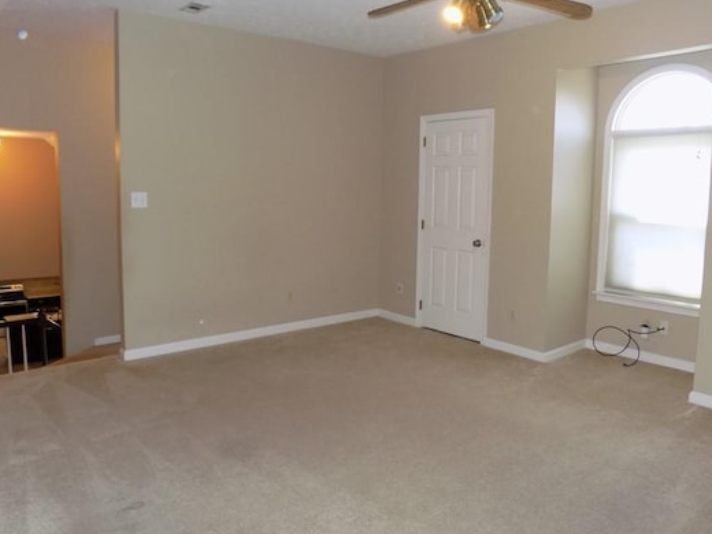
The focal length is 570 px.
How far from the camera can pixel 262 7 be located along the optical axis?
4.21 m

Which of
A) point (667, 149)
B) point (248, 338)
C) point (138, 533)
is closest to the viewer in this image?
point (138, 533)

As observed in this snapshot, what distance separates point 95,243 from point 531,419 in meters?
4.80

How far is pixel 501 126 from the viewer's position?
16.1 feet

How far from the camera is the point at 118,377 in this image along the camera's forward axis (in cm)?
434

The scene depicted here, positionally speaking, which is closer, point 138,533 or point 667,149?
point 138,533

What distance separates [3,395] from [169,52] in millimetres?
2826

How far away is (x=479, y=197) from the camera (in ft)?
17.0

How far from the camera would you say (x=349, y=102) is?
582 cm

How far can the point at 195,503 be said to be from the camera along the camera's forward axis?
2.69 m

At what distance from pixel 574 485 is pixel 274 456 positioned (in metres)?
1.55

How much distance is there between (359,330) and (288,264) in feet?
3.17

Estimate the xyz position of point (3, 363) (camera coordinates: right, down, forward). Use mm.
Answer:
(-4301, 1173, 7135)

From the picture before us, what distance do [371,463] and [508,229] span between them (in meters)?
2.64

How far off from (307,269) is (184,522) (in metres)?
3.38

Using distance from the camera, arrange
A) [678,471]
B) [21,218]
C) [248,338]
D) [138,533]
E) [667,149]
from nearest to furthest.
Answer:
[138,533] → [678,471] → [667,149] → [248,338] → [21,218]

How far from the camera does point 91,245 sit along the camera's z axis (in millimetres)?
6145

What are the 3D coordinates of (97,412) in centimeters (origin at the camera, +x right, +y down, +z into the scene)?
(-163, 92, 369)

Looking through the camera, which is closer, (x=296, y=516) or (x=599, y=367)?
(x=296, y=516)

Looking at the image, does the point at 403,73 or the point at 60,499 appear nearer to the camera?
the point at 60,499

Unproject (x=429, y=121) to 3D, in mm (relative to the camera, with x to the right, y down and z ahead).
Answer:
(726, -1444, 5607)

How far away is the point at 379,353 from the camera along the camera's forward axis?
16.4ft

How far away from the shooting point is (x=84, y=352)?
239 inches
